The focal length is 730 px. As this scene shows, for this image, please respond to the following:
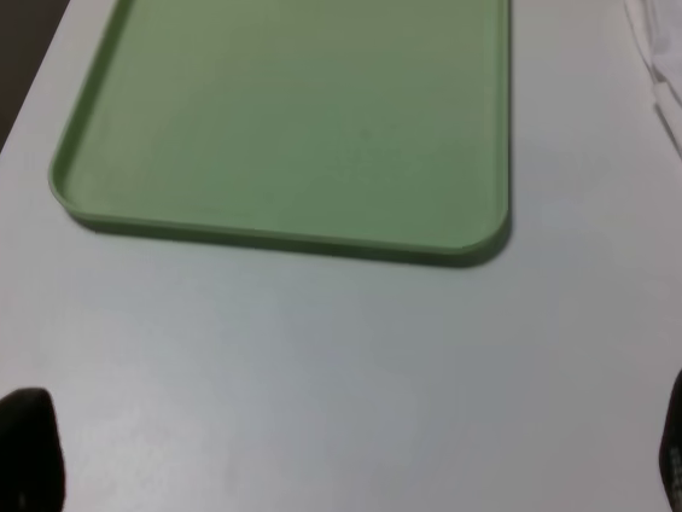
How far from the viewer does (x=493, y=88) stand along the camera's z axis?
18.45 inches

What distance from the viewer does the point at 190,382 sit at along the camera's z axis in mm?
371

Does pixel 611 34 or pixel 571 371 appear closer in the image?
pixel 571 371

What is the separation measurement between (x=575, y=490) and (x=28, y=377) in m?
0.271

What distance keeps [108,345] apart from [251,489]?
107 mm

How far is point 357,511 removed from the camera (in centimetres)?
34.0

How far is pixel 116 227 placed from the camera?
1.369 feet

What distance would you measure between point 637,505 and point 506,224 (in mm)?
158

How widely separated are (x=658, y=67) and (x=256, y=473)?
0.356m

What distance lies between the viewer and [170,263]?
405 millimetres

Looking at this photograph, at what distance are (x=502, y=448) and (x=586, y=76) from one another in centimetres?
25.1

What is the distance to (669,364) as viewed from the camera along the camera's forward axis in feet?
1.238

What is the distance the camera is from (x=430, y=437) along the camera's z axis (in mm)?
358

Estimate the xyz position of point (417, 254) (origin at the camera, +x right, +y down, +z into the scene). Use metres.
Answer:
(0.042, -0.001, 0.409)

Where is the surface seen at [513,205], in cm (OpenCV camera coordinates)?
(9.9, -2.9, 42.5)

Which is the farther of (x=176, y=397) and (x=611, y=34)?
(x=611, y=34)

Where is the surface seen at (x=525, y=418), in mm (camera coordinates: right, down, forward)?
(90, 79, 363)

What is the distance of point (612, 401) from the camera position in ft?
1.204

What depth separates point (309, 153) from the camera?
1.449 feet

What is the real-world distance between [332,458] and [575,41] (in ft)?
1.041
